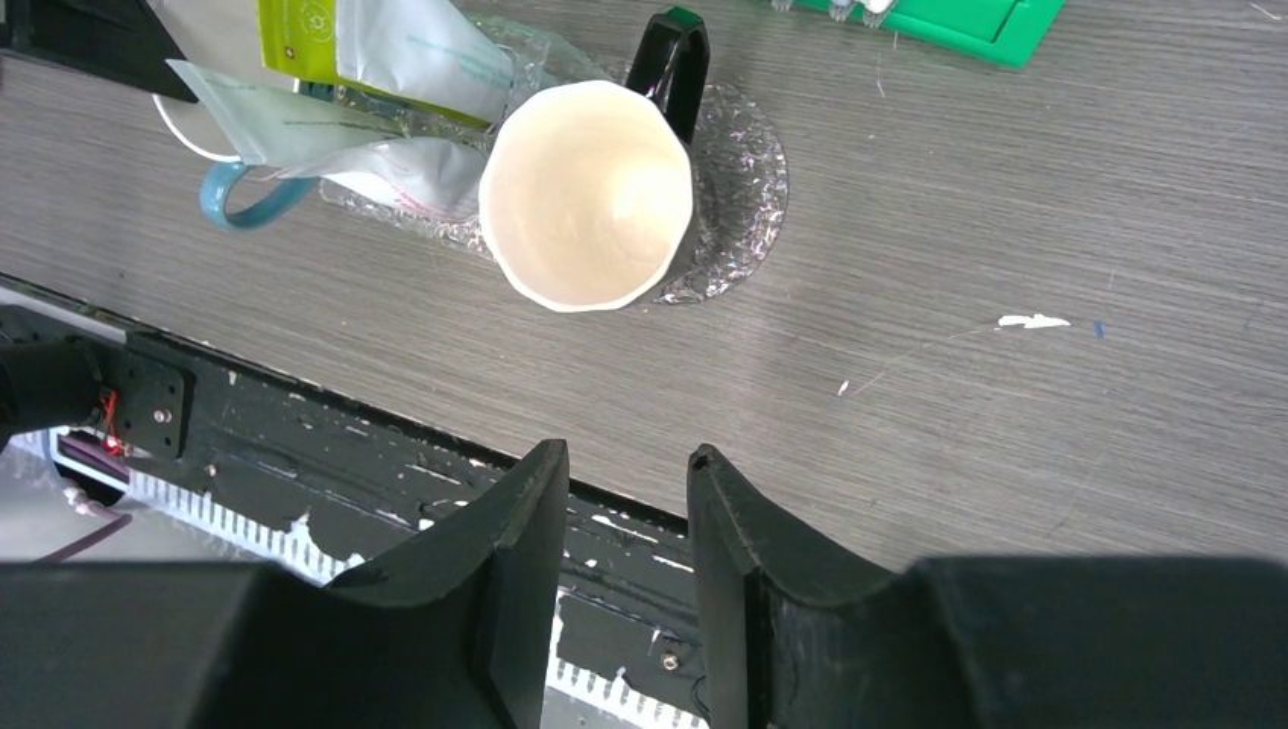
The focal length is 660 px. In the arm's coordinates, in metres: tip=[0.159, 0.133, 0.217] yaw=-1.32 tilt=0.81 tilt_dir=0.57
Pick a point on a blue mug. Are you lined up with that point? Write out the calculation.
Blue mug: pixel (225, 173)
Going straight down, the gripper lands at: (753, 365)
Error right in the image ≈ -0.243 m
Error up in the image ≈ 0.095 m
Image right, in the arm's axes = (cos(yaw), sin(yaw)) = (cos(-1.32), sin(-1.32)) = (0.248, -0.969)
Image up, in the arm's axes = (-sin(yaw), cos(yaw)) = (0.969, 0.248)
Move = error right · image right + error up · image up = -0.243 · (0.248, -0.969) + 0.095 · (0.969, 0.248) = (0.032, 0.259) m
Goal = tip + move = (0.159, 0.133) + (0.032, 0.259) = (0.191, 0.392) m
Distance to move = √(0.032² + 0.259²) = 0.261 m
Lined up (within 0.02 m)? 0.261 ≥ 0.02, so no
